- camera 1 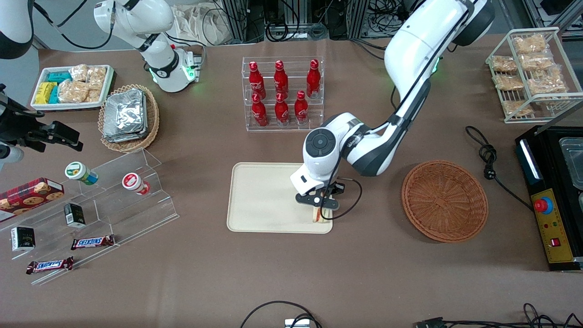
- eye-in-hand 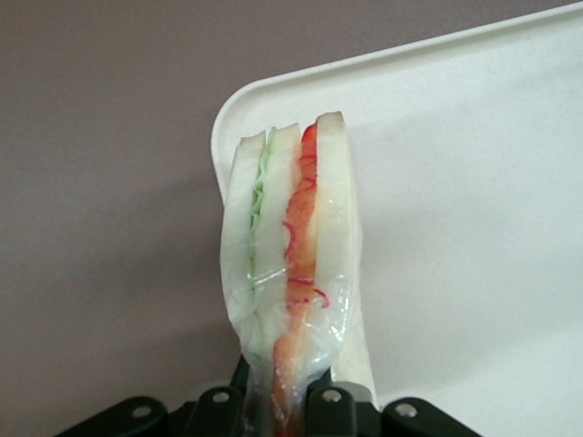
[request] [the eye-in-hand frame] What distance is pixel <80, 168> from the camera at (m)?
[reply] 0.266 m.
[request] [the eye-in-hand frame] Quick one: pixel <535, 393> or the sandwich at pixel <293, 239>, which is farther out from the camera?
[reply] Pixel <535, 393>.
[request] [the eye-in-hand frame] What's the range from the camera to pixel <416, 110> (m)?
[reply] 0.228 m.
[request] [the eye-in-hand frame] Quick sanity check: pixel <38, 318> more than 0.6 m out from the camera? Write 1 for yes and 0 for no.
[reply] 0
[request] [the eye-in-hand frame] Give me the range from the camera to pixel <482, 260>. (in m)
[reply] 0.231 m.
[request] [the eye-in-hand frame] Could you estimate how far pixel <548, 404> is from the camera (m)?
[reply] 0.234 m.
